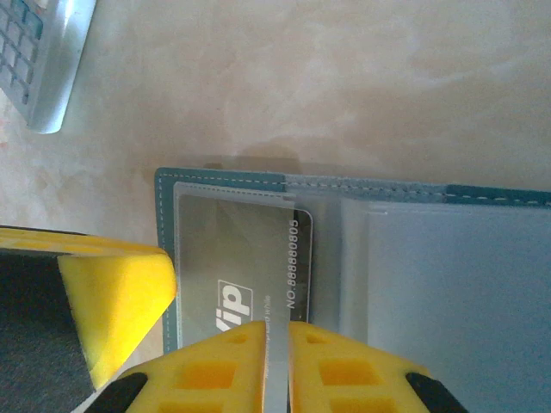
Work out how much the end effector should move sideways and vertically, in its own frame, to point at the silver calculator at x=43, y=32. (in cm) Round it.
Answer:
left: 10 centimetres and up: 8 centimetres
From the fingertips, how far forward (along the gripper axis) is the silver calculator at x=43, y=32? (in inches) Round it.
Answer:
4 inches
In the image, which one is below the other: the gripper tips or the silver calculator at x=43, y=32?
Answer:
the gripper tips
